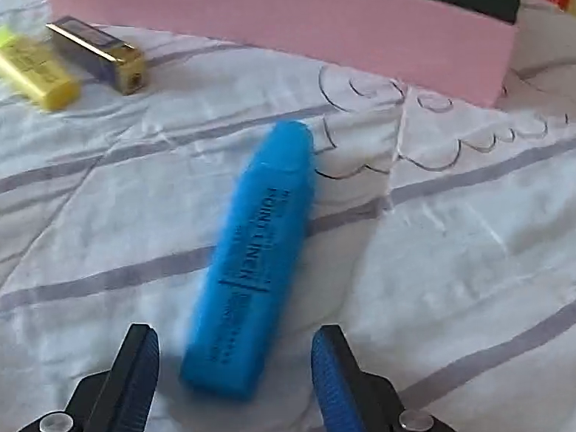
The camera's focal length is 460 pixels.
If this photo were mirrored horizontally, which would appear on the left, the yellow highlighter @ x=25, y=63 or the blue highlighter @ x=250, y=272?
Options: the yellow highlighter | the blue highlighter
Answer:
the blue highlighter
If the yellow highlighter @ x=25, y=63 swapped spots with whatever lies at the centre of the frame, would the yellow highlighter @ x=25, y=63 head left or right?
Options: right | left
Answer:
right
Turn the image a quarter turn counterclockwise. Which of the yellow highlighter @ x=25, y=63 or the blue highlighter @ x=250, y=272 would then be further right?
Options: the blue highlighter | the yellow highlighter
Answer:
the blue highlighter
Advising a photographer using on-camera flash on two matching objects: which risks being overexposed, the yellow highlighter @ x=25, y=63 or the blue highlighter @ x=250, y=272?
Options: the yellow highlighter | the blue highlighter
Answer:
the blue highlighter
